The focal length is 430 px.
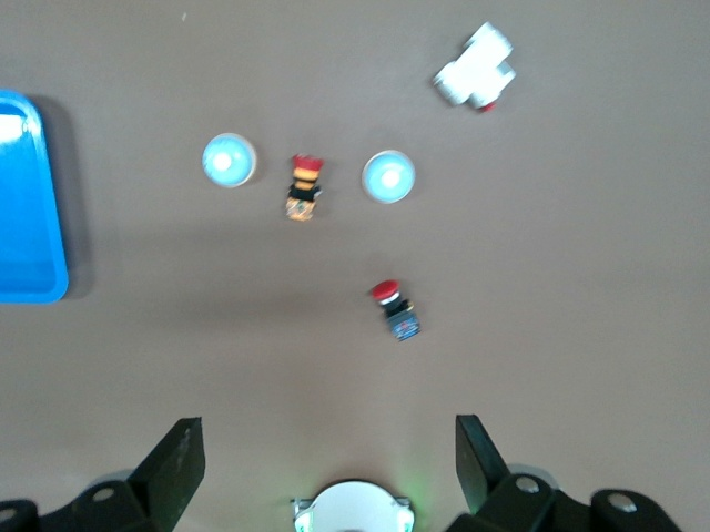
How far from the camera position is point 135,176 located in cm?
54.9

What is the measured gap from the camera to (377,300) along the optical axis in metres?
0.568

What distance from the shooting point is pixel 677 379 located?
623 millimetres

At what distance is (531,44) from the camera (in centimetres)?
50.6

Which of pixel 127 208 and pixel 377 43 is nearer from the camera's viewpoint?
pixel 377 43

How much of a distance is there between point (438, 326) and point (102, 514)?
0.535 m

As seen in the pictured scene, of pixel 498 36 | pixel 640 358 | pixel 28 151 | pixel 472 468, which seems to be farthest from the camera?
pixel 640 358

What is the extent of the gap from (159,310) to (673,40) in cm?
73.5

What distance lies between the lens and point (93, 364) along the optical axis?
0.620 meters

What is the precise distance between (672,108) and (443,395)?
0.478 metres

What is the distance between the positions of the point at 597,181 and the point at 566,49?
0.544 feet

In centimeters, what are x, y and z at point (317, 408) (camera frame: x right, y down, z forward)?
(-5.9, 21.0, 63.8)

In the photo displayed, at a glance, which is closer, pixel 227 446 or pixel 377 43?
pixel 377 43

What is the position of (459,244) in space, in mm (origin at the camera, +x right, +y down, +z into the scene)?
(136, -31, 571)

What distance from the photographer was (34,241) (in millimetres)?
570

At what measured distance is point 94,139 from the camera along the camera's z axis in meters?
0.537

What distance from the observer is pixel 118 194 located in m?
0.555

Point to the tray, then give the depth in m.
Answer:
(33,200), 0.555 m
